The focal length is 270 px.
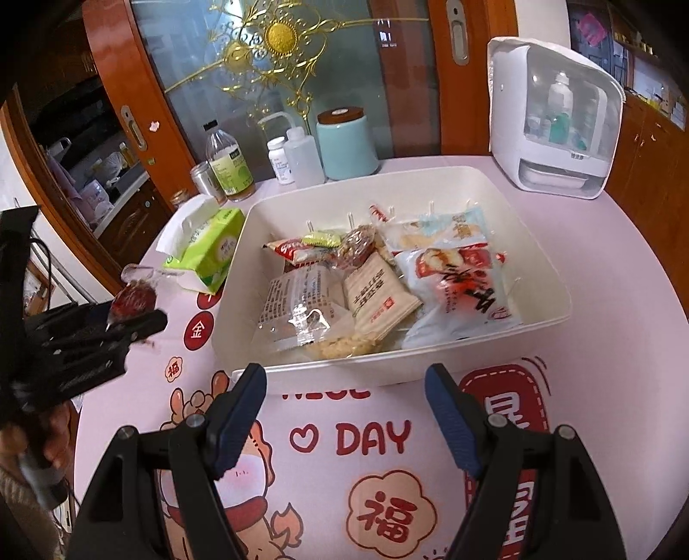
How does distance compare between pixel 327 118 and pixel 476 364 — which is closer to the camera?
pixel 476 364

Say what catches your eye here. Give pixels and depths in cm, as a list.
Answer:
- teal canister (347, 144): 41.1 cm
- white bin (531, 244): 20.7 cm

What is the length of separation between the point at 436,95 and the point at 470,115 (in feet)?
0.281

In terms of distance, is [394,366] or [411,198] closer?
[394,366]

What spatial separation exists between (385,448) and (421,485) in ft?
0.161

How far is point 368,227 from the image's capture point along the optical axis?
0.291 metres

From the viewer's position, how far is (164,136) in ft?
1.449

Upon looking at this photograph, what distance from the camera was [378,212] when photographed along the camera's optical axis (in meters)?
0.286

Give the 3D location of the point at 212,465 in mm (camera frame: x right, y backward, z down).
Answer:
(-40, -59, 50)

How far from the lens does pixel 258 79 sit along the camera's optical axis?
0.389 m

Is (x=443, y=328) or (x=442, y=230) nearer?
(x=443, y=328)

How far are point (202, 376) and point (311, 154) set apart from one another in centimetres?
40.8

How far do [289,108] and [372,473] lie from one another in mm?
635

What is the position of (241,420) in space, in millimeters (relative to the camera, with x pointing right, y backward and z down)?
(-38, -84, 46)

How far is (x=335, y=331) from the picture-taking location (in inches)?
9.13

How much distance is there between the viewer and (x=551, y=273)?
0.180m

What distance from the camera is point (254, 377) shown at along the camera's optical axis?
0.103m

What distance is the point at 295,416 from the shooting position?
0.239m
